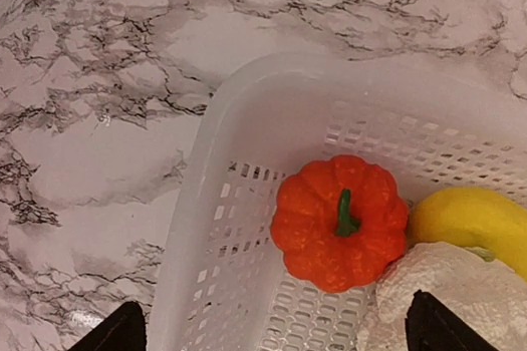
(1) Toward the white lattice basket located at column 236, row 324: must the white cauliflower located at column 486, row 294 shift left or right in the frame?
(A) left
(B) right
Solution: A
(2) To reach the white lattice basket located at column 236, row 324, which is stationary, would the white cauliflower located at column 486, row 294 move closer to the camera or farther from the camera?
(A) farther
(B) closer
Solution: A
